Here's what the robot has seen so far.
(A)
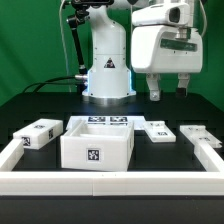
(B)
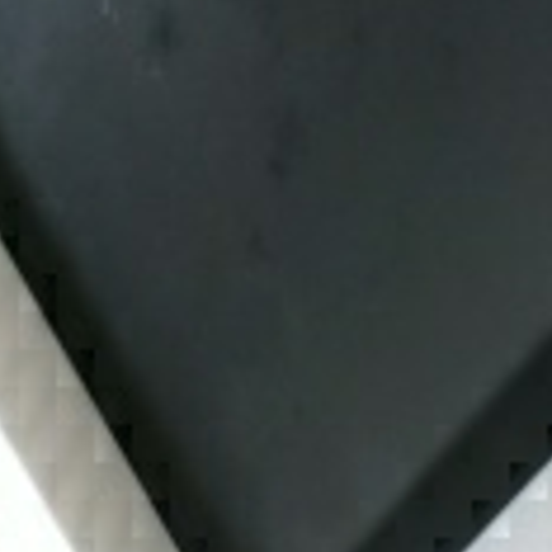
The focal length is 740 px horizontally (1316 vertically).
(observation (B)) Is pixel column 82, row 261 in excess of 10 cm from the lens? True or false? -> True
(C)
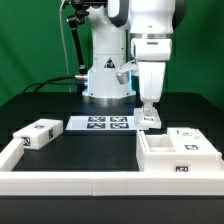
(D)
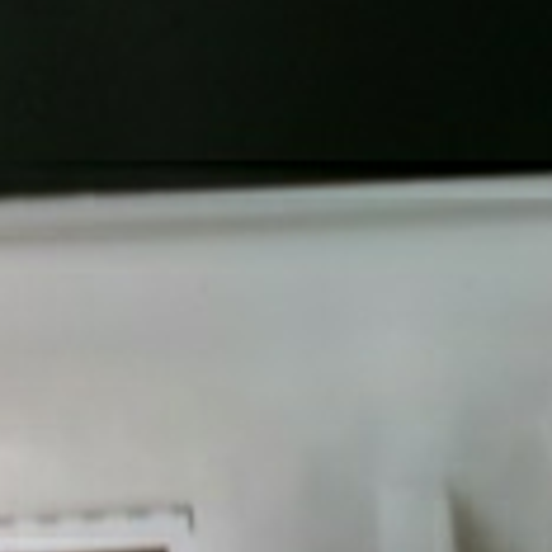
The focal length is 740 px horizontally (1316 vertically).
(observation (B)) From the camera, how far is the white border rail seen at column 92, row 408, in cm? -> About 22.7 cm
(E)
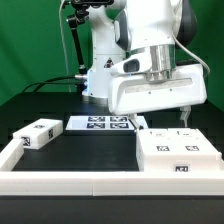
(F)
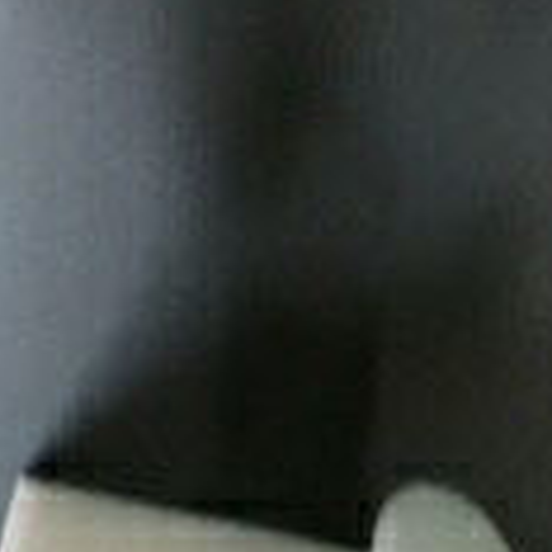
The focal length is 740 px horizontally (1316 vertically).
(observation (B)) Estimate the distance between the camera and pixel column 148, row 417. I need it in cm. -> About 22.5 cm
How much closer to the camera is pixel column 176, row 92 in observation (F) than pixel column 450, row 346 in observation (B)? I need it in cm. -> 9.4 cm
